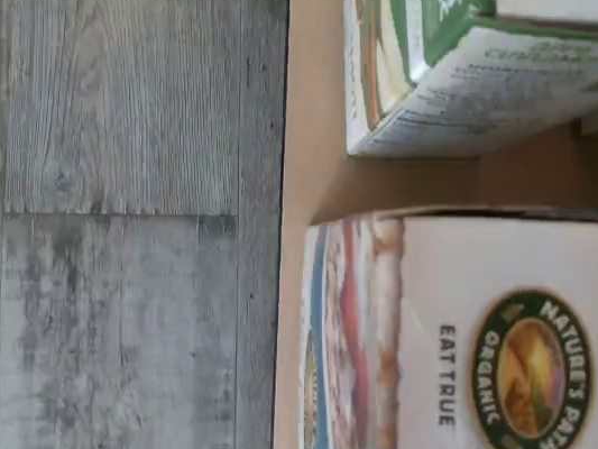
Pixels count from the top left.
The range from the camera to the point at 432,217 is 12 centimeters.
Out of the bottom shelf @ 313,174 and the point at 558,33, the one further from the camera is the bottom shelf @ 313,174.
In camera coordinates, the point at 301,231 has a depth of 32 centimeters.
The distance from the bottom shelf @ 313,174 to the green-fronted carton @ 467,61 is 18 centimeters.
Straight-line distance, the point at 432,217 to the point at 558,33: 4 centimeters.
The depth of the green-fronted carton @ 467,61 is 14 centimeters.
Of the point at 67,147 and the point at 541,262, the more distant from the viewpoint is the point at 67,147.
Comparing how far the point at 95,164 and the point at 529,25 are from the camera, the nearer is the point at 529,25.
